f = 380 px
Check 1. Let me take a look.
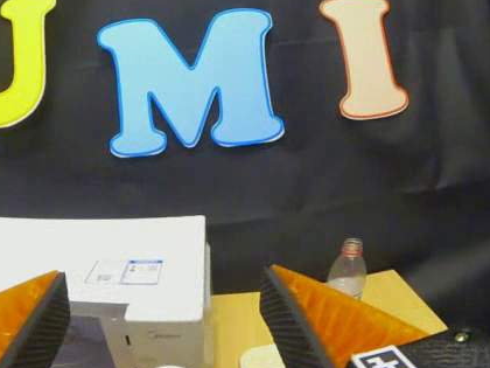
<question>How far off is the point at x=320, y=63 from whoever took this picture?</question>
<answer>727 millimeters</answer>
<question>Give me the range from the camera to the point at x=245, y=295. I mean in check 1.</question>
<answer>766 millimeters</answer>
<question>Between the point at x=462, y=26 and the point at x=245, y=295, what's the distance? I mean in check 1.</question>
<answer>841 millimeters</answer>
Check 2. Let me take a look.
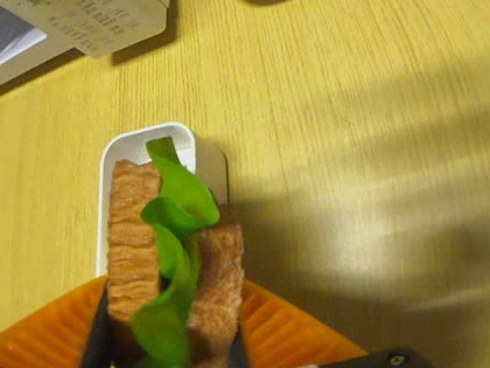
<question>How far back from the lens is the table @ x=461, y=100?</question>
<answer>198 millimeters</answer>
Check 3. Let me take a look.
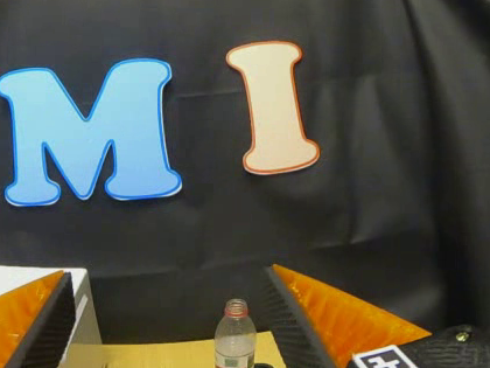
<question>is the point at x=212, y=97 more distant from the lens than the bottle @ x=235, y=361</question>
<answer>Yes</answer>
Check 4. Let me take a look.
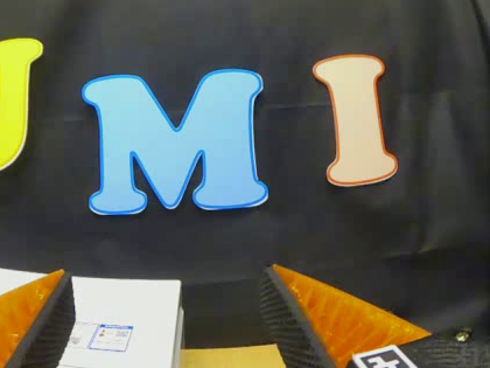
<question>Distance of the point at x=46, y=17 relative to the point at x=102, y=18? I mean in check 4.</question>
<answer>117 millimeters</answer>
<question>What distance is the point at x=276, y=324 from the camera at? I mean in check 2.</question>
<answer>114 millimeters</answer>
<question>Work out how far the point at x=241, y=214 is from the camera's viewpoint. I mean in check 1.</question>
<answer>774 millimeters</answer>
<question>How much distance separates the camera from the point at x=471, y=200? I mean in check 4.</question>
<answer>774 millimeters</answer>
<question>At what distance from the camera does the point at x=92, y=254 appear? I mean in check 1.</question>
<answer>469 millimeters</answer>
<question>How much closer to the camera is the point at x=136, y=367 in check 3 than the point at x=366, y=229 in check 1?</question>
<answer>212 millimeters</answer>
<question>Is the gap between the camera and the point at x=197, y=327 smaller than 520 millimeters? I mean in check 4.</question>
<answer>No</answer>
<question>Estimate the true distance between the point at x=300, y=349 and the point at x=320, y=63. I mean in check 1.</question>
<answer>714 millimeters</answer>
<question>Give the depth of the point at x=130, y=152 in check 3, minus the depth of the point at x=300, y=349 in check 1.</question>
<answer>572 millimeters</answer>
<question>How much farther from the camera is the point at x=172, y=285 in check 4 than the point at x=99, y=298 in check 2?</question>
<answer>461 millimeters</answer>
